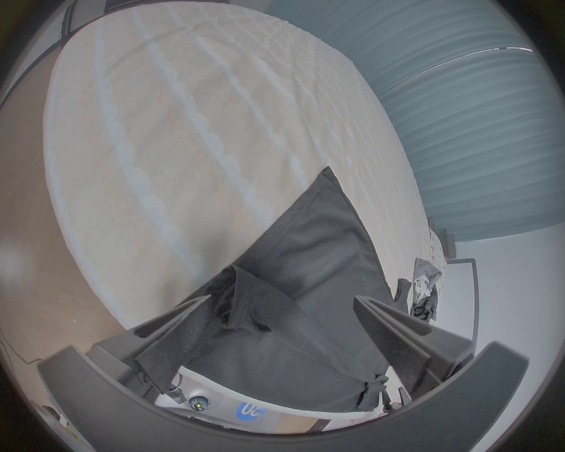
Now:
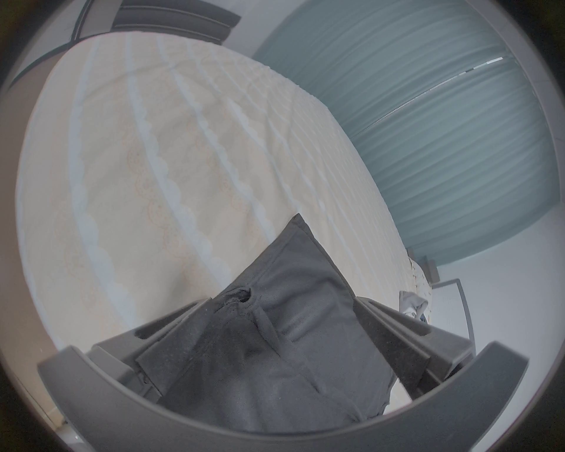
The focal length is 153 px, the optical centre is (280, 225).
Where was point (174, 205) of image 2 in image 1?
[219, 155]
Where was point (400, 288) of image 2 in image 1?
[417, 255]
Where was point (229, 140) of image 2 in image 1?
[260, 95]
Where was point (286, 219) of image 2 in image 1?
[317, 171]
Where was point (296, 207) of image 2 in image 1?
[326, 161]
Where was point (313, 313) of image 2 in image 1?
[339, 258]
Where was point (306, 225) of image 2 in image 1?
[335, 178]
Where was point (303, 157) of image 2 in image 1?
[330, 113]
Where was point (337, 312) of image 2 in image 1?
[358, 262]
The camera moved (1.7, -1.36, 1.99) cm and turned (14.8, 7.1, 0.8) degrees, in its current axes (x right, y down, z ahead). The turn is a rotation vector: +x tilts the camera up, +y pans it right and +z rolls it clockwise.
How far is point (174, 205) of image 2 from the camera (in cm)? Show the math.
In image 1: (219, 155)
Lens distortion: too large to triangulate
Depth ~ 11.9 cm
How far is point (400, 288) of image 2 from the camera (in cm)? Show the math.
In image 1: (417, 255)
Lens distortion: too large to triangulate
Depth ~ 59.4 cm
